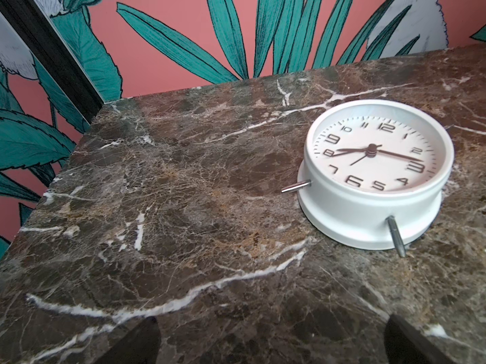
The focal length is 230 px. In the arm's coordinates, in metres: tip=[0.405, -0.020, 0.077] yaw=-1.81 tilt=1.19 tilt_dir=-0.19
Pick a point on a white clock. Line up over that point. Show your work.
White clock: at (375, 167)
Going straight down, the gripper lands at: (281, 356)
Offset right in the image ≈ 0.077 m
Offset up in the image ≈ 0.101 m
Image right, in the arm's axes = (cos(yaw), sin(yaw)) = (cos(-1.81), sin(-1.81)) = (-0.237, -0.972)
Image up, in the arm's axes = (-sin(yaw), cos(yaw)) = (0.972, -0.237)
Move = offset right * image right + offset up * image up = 0.077 * (-0.237, -0.972) + 0.101 * (0.972, -0.237) = (0.080, -0.099) m
New position = tip + move = (0.405, -0.020) + (0.080, -0.099) = (0.485, -0.119) m
Distance to move = sqrt(0.080^2 + (-0.099)^2) = 0.127 m
Already lined up (within 0.02 m)? 0.127 >= 0.02, so no
